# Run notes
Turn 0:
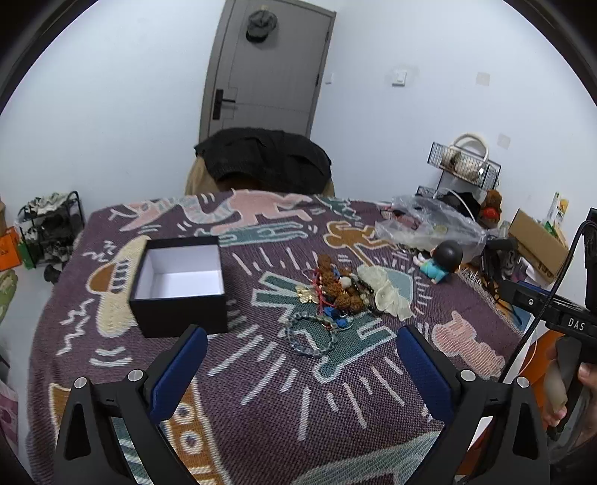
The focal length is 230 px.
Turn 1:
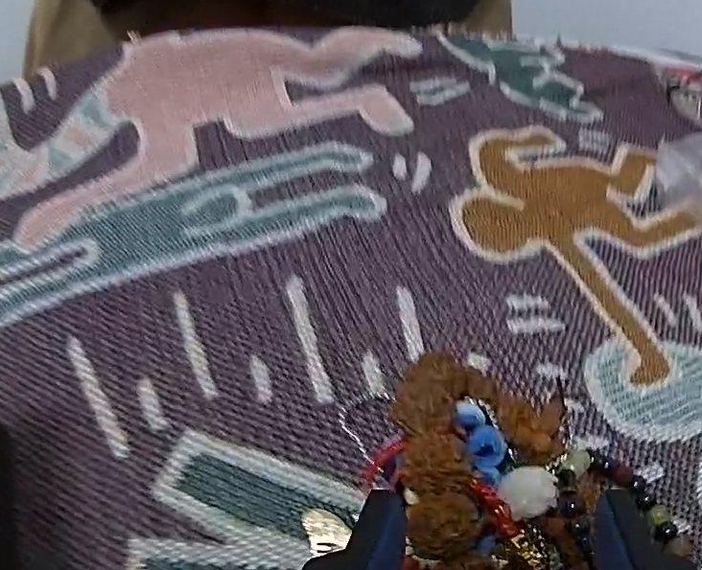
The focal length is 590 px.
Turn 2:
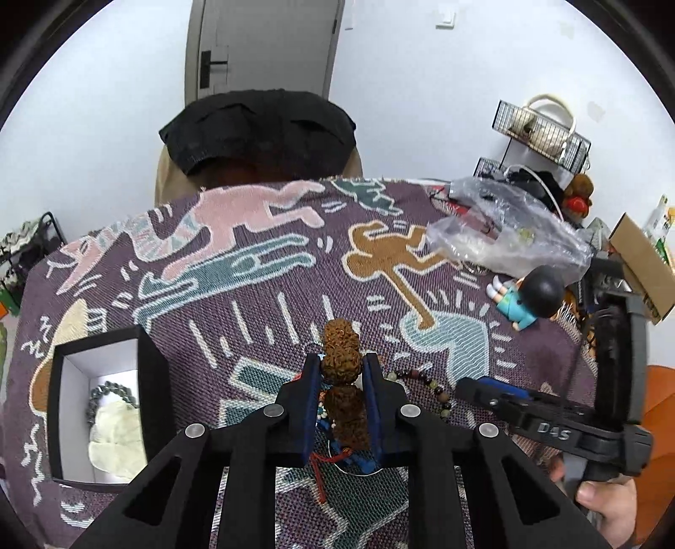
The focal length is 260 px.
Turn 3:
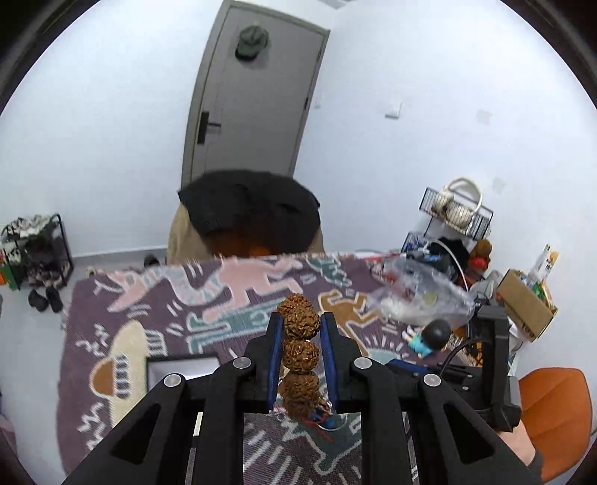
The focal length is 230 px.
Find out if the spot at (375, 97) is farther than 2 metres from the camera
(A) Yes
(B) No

(B)

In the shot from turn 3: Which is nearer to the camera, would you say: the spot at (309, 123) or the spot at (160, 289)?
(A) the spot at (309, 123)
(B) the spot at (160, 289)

(B)

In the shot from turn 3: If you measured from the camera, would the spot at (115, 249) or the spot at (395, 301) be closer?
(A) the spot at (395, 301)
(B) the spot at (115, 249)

(A)

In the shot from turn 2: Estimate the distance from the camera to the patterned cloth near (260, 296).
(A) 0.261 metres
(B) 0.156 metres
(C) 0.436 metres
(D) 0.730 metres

(A)

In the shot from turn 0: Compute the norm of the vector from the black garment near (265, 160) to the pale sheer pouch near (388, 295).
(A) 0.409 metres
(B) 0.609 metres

(B)

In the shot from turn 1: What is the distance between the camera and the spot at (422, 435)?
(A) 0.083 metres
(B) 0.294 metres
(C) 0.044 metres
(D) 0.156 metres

(D)

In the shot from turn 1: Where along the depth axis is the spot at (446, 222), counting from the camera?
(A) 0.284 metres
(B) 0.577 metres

(A)

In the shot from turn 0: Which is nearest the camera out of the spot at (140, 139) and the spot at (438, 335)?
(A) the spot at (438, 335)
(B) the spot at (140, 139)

(A)

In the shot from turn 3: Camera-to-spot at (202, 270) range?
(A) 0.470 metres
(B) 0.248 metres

(A)

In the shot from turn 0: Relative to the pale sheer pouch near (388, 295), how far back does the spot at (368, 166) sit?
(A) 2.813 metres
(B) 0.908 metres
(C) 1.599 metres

(B)

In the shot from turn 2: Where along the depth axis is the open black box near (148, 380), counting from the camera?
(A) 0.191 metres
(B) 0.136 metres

(B)

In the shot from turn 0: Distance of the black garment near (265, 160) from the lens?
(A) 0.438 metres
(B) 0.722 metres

(B)

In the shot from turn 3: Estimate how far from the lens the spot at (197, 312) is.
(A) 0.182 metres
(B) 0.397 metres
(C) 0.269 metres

(B)

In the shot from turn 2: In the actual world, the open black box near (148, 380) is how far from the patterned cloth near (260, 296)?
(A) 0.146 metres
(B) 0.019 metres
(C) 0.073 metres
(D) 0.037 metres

(A)

